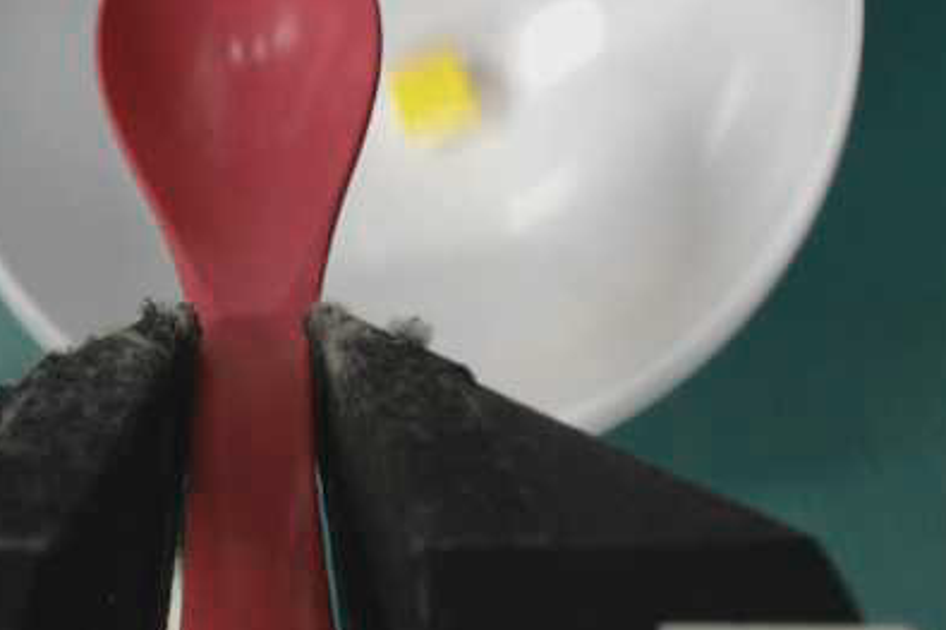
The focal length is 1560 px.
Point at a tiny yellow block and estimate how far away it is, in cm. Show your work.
Location: (434, 97)
Edges: (423, 53), (444, 139)
Size in pixels = √((444 - 423)² + (139 - 53)²) = 89 px
True size ≈ 1.7 cm
Depth = focal length · true size / size in pixels = 1560 · 1.7 / 89 = 29.8 cm
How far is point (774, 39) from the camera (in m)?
0.255
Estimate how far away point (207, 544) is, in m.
0.148
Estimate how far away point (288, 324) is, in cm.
16.5
